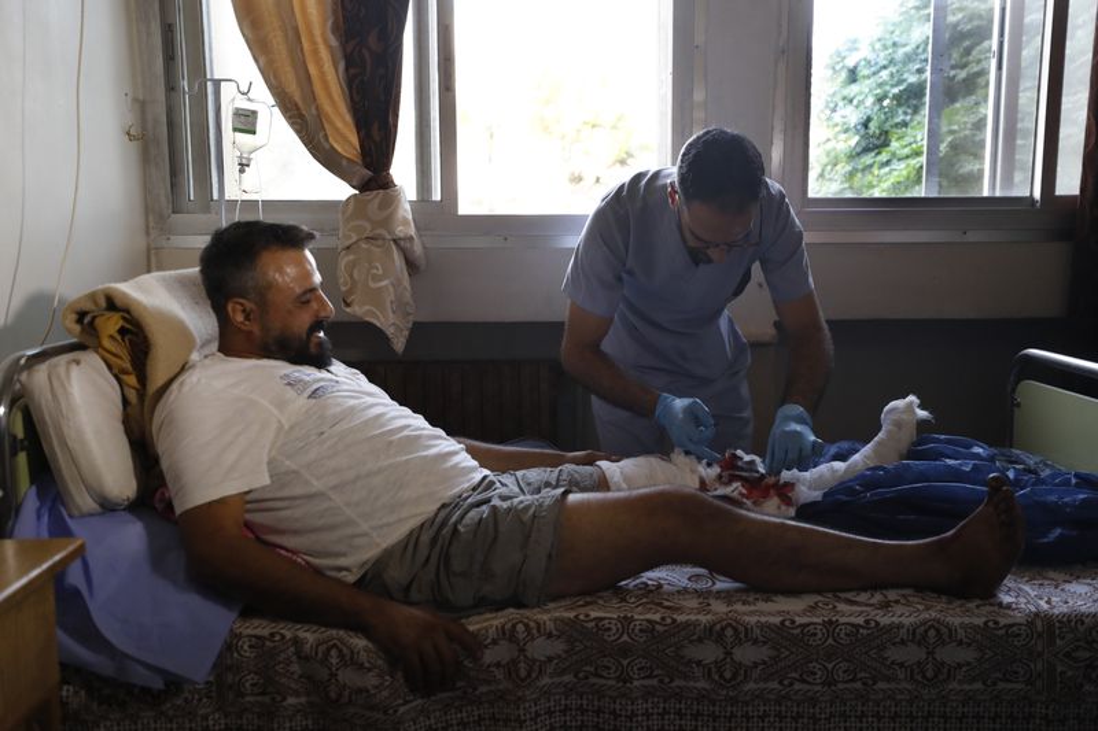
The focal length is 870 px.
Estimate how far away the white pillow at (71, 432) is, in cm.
140.7
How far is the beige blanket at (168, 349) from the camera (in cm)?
151.2
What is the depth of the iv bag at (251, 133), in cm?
239.1
